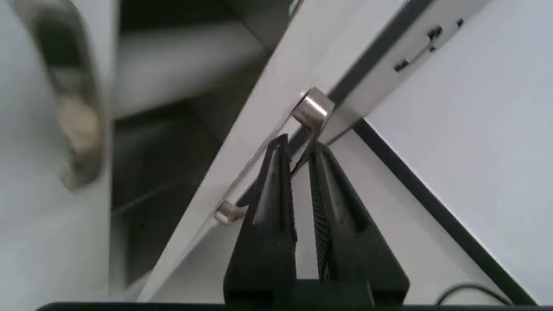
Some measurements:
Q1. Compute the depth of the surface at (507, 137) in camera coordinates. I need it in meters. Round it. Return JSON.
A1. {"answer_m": 0.83}

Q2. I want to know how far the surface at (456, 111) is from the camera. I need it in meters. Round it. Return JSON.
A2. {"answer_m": 0.93}

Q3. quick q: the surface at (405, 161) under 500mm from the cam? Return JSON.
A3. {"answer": false}

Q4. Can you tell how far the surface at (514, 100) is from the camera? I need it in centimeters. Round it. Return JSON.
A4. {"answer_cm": 81}

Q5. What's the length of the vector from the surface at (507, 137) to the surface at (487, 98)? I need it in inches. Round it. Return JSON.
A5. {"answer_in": 5}

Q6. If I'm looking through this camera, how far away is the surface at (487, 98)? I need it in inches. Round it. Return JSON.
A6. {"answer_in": 34}

